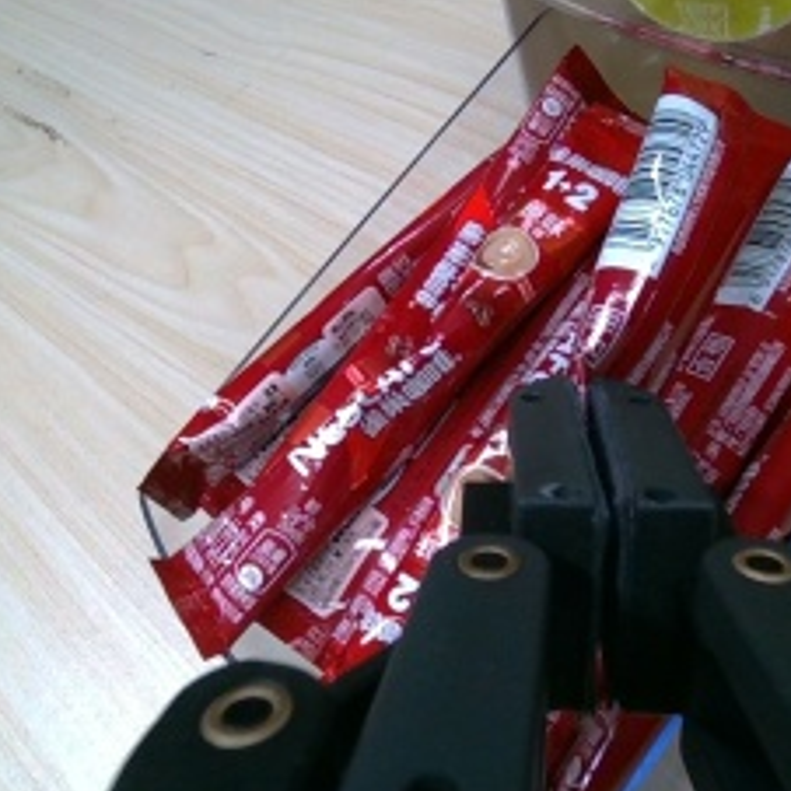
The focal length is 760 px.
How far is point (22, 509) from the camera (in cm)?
25.0
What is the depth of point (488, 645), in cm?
6.0
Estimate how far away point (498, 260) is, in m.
0.163
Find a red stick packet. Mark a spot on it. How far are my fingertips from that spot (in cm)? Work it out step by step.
Where the fingertips would meet: pixel (562, 439), depth ≈ 11.2 cm
Red stick packet: pixel (474, 288), depth ≈ 15.9 cm
Forward = object depth - fingertip depth = 15.9 - 11.2 = 4.7 cm
Right of the fingertips ≈ -1.5 cm
Down from the fingertips ≈ -2.8 cm
Straight-line distance = √(forward² + right² + down²) = √(4.7² + (-1.5)² + (-2.8)²) = 5.7 cm
